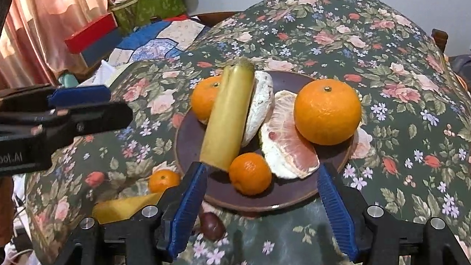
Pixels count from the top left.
Jaw opening for the small tangerine?
Answer:
About 3.5 centimetres, judging by the image.
Give the depth of the small tangerine relative to the camera.
Answer:
Maybe 18.0 centimetres.
How far do you reckon the small tangerine at (250, 173) is from the small dark brown fruit at (211, 226)?
Answer:
Approximately 5.6 centimetres.
which of the small dark brown fruit and the dark purple plate does the camera see from farther away
Answer:
That would be the dark purple plate.
